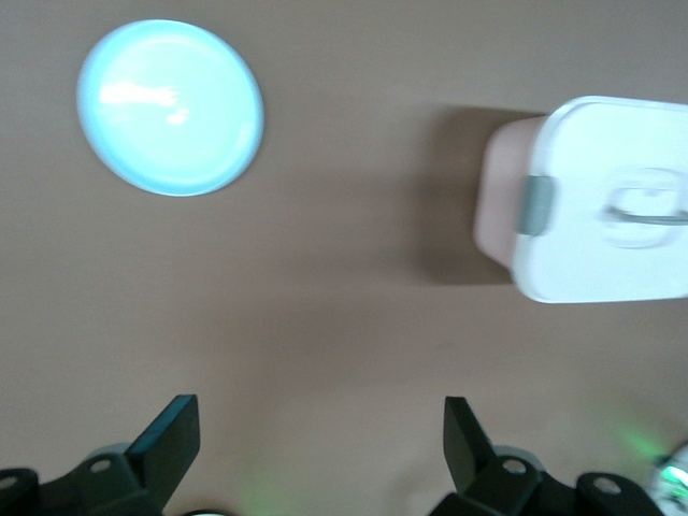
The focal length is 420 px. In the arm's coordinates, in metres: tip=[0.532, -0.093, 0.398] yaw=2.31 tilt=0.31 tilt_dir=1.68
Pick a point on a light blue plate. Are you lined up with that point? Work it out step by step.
Light blue plate: pixel (170, 104)
Where the gripper would land: (261, 232)
Gap right in the picture ≈ -0.091 m
Gap up in the picture ≈ 0.155 m
Picture right, in the arm's axes = (cos(yaw), sin(yaw)) = (cos(2.31), sin(2.31)) = (-0.674, 0.739)
Picture up, in the arm's axes = (-sin(yaw), cos(yaw)) = (-0.739, -0.674)
Move = gap right · picture right + gap up · picture up = -0.091 · (-0.674, 0.739) + 0.155 · (-0.739, -0.674) = (-0.053, -0.172) m
Target = tip + move = (0.532, -0.093) + (-0.053, -0.172) = (0.479, -0.265) m
Distance to move = √((-0.053)² + (-0.172)²) = 0.180 m
Lined up (within 0.02 m)? 0.180 ≥ 0.02, so no
